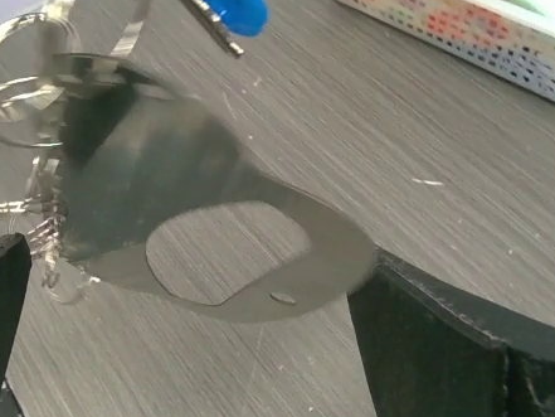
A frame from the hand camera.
Query: Which is further off, the point at 427,302 or the point at 120,39?
Result: the point at 120,39
Query: What's the camera's distance to the point at 473,275? Report lengths in millimeters.
Result: about 449 millimetres
Query: Compute the depth of the point at 487,67 in camera coordinates. Report lengths in millimeters.
Result: about 536 millimetres
